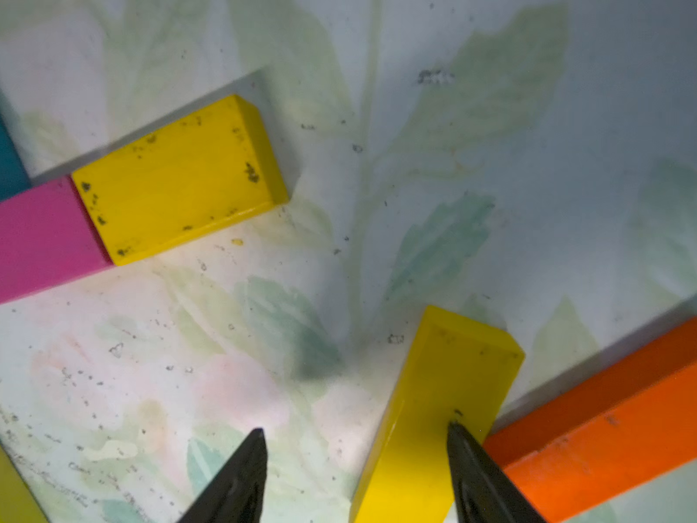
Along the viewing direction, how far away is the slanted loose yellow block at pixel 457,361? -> The camera's distance to the slanted loose yellow block at pixel 457,361 comes out to 9.0 cm.
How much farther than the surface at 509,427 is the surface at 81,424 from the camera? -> The difference in camera distance, the surface at 81,424 minus the surface at 509,427, is 2.6 cm.
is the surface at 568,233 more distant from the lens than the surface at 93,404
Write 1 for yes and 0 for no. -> 0
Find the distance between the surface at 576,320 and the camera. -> In this image, the depth of the surface at 576,320 is roughly 9.6 cm.
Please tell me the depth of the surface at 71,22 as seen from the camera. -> The surface at 71,22 is at a depth of 9.4 cm.
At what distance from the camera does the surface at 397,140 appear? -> The camera sees the surface at 397,140 at a depth of 9.1 cm.
